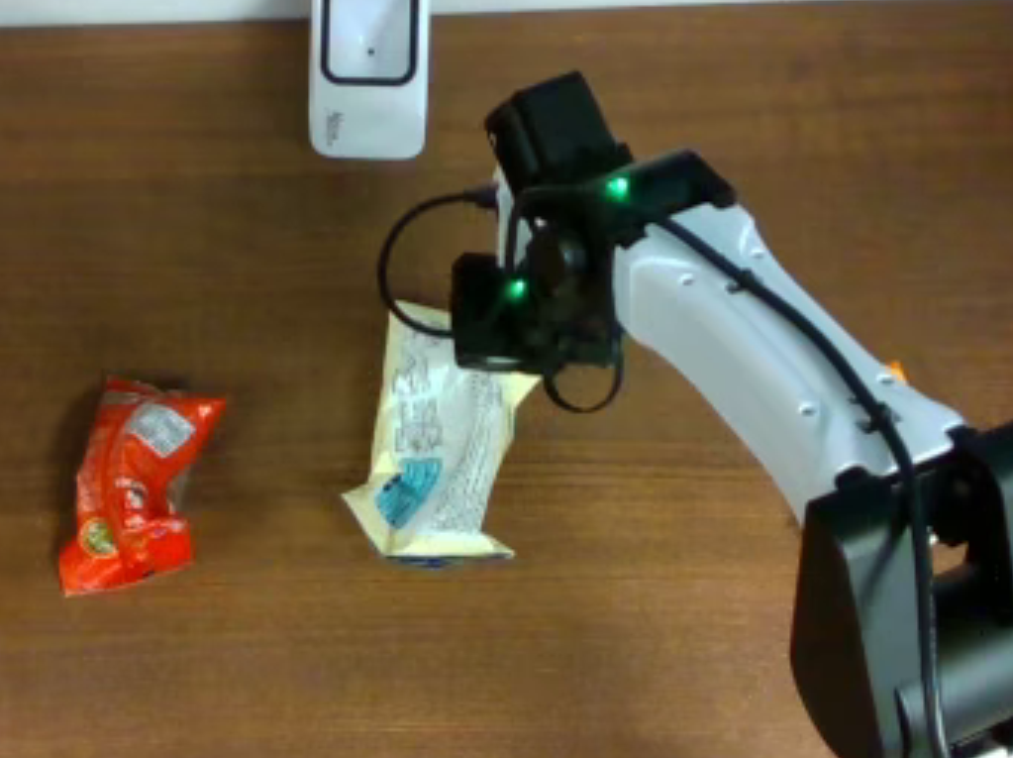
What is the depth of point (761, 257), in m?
0.600
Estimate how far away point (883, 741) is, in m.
0.505
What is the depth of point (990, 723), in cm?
52.1
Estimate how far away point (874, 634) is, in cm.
49.1
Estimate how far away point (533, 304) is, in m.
0.768
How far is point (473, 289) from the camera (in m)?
0.810
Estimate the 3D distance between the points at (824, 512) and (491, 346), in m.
0.339
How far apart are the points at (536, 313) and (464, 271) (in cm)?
6.3
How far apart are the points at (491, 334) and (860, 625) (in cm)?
35.8
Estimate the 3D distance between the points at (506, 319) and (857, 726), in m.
0.348
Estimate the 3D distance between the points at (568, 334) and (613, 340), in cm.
6.6
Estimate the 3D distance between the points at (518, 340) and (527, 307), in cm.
3.5
